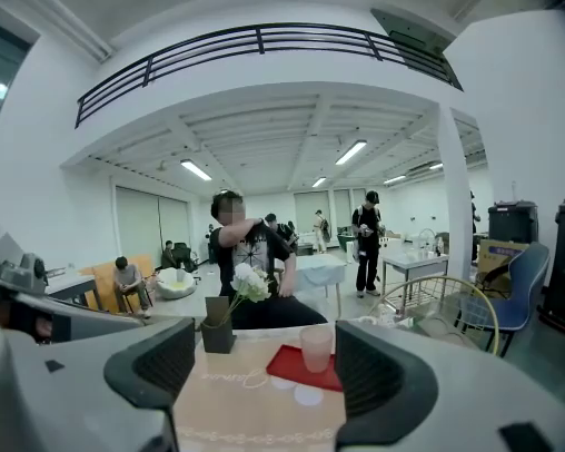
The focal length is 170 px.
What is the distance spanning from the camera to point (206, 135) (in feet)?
7.197

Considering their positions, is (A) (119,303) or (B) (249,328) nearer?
(B) (249,328)

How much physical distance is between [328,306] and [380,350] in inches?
95.61

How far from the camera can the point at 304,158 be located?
336.7cm

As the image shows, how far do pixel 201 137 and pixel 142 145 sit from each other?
0.933m

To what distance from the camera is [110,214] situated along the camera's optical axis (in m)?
2.097

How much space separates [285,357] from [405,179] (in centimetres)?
543.3

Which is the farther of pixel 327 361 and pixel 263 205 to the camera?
pixel 263 205

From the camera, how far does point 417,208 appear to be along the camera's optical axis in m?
3.974

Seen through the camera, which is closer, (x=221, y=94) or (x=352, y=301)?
(x=221, y=94)

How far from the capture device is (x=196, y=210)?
14.421 ft

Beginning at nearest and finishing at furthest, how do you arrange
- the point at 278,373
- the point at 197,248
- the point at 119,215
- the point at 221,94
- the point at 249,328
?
the point at 278,373 < the point at 249,328 < the point at 221,94 < the point at 119,215 < the point at 197,248

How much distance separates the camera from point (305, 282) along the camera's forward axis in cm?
188.3

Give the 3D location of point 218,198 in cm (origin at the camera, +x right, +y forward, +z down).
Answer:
(-38.2, 95.9, -16.8)

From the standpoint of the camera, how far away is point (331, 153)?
353.1cm

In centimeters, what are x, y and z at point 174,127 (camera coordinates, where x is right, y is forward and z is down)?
(-124.8, 159.9, -119.5)

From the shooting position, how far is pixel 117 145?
1656 millimetres

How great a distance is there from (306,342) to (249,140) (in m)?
2.893

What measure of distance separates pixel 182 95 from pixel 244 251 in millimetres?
1589

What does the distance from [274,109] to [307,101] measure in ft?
1.413

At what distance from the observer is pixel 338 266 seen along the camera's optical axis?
1887 millimetres

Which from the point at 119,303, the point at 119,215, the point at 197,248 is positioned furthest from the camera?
the point at 197,248

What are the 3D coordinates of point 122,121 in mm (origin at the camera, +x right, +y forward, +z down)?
(-1651, 1170, -1154)
